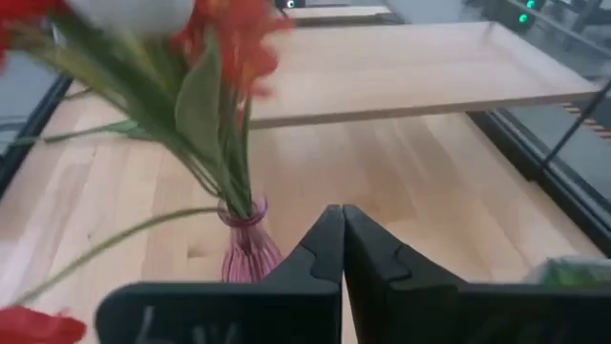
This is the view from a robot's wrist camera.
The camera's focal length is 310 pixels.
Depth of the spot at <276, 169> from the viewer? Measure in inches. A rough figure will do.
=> Estimated at 17 inches.
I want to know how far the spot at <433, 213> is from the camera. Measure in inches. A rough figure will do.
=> Its depth is about 16 inches.
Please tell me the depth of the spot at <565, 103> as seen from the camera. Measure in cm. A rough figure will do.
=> Estimated at 35 centimetres.
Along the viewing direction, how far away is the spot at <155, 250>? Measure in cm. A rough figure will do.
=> I'd say 33 centimetres.
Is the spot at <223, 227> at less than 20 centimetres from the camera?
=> no
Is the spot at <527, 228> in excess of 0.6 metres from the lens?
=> no
